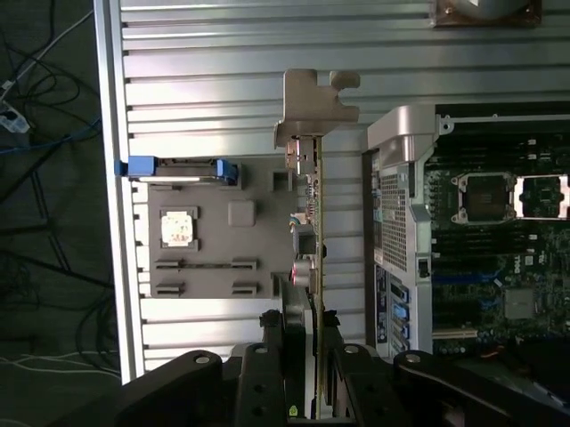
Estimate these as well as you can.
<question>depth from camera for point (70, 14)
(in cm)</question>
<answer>131.1 cm</answer>
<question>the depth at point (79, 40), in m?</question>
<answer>1.311 m</answer>
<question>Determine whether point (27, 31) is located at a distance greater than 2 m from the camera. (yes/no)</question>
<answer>no</answer>
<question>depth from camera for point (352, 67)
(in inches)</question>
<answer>20.2 in</answer>
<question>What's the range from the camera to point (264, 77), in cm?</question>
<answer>51.2 cm</answer>
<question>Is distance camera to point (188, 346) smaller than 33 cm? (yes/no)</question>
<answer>no</answer>
